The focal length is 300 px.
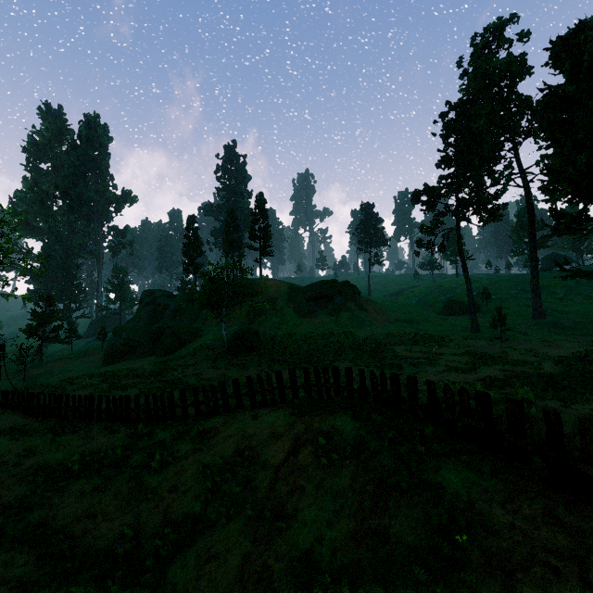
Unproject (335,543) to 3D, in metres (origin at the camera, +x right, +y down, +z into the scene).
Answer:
(0.70, 4.38, 5.26)

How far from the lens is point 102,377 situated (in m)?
27.9

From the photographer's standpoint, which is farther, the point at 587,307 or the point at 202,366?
the point at 587,307

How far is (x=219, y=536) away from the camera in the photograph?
6.81 m

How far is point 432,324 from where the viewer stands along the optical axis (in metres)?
42.2

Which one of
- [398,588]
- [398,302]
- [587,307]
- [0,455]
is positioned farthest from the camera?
[398,302]

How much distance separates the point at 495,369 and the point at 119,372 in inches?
1325

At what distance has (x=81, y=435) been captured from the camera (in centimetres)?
1272

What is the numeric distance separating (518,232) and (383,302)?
3697 cm

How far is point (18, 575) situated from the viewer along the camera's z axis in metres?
7.04

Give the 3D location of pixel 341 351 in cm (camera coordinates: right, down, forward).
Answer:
(453, 555, 2988)

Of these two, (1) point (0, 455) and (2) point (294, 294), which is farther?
(2) point (294, 294)

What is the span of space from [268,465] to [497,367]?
64.1 feet

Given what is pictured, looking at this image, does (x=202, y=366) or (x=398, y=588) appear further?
(x=202, y=366)

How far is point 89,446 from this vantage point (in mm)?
11961

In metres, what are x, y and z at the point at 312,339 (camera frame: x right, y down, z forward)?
(1.93, 5.13, 35.31)

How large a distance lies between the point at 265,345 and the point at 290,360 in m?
7.06

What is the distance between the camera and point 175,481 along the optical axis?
892 cm

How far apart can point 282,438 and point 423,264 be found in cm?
7949

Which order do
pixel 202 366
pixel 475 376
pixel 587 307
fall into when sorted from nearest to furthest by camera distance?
pixel 475 376, pixel 202 366, pixel 587 307

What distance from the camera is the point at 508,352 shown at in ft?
83.4

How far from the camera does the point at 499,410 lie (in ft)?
24.5

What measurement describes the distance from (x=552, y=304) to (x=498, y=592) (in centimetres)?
6138
